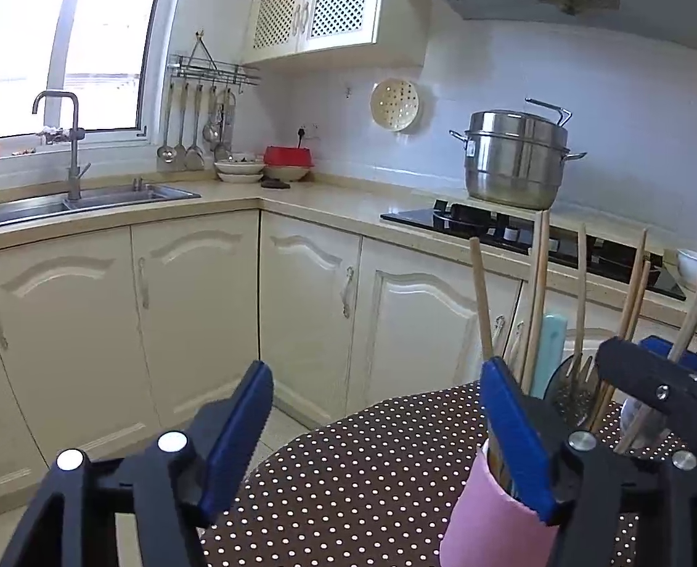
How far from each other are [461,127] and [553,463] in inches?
52.77

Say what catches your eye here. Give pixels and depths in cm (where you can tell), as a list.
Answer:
- steel pot (517, 165): 81.5 cm
- black hob (464, 220): 94.0 cm
- steel sink (64, 211)

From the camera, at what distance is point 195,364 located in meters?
1.09

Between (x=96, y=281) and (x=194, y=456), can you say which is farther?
(x=96, y=281)

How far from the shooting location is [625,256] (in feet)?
2.42

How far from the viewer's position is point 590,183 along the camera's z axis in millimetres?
983

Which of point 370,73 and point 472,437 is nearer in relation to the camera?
point 472,437

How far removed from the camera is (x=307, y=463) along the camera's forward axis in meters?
0.30

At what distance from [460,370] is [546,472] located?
791mm

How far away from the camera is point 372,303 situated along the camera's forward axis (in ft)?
3.06

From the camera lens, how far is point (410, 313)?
0.87 meters

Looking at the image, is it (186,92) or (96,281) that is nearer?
(96,281)

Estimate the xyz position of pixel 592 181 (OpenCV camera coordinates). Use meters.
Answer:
(0.757, -0.313, 0.975)

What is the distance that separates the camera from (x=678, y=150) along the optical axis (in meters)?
0.76

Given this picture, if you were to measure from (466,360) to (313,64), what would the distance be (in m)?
1.30

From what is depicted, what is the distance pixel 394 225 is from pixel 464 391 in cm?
52.7

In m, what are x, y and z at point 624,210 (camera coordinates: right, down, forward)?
(0.846, -0.220, 0.926)

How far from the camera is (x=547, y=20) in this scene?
2.932 feet
